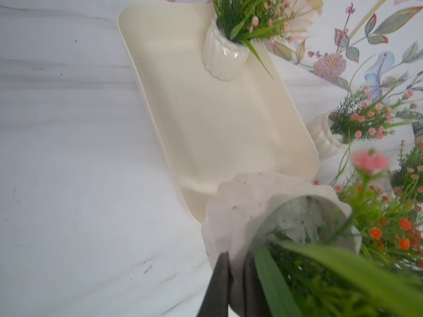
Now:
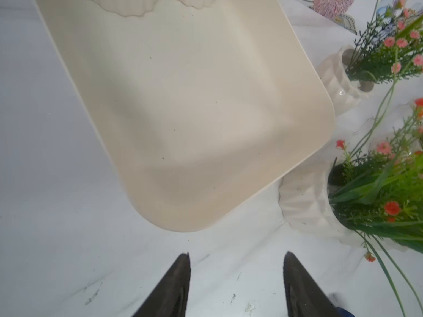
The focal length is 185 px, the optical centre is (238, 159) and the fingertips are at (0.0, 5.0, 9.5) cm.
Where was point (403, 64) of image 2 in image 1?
[365, 131]
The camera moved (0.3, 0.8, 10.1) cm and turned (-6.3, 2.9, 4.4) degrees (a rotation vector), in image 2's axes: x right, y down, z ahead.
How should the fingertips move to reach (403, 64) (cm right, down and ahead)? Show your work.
Same point in image 1: (365, 131)
Lens distortion: small
With the camera's turn undone = (365, 131) rotated by (6.3, -2.9, -4.4) degrees = (351, 102)
Disparity in x = 351 - 403 = -52 px
Pixels from centre = 351 - 238 = 113 px
Depth = (focal length · move right - pixels from centre · move ahead) / disparity = (185 · 0.3 - 113 · 10.1) / (-52) = (55.5 - 1141.3) / (-52) = -1085.8 / (-52) = 20.9 cm
Right of the camera ≈ 18.8 cm
Down from the camera ≈ -10.1 cm
From the fingertips = (right, down, depth) - fingertips = (18.8, -10.1, 20.9) - (0.0, 5.0, 9.5) = (18.8, -15.1, 11.4) cm
Between the fingers? no
